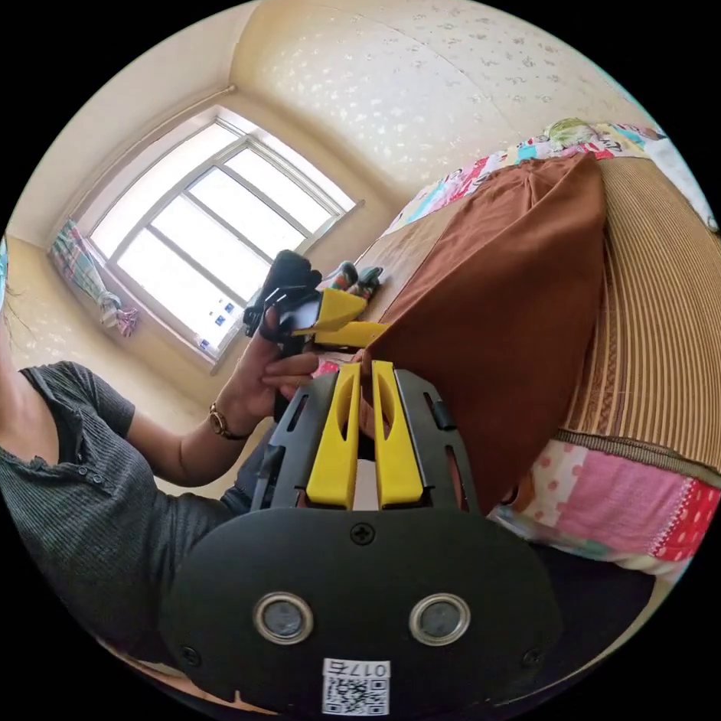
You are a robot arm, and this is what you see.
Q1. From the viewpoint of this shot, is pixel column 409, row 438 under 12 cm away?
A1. yes

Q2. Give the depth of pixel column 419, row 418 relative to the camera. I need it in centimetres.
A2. Pixel column 419, row 418 sits about 8.2 cm away.

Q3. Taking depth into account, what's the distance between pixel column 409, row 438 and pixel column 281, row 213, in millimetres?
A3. approx 1970 mm

